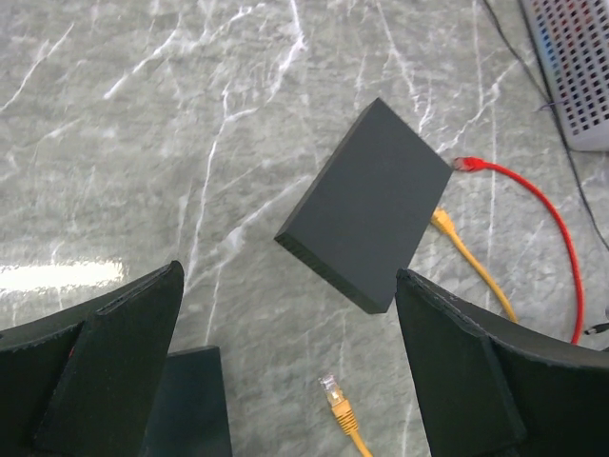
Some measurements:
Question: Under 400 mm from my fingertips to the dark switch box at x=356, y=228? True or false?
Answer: true

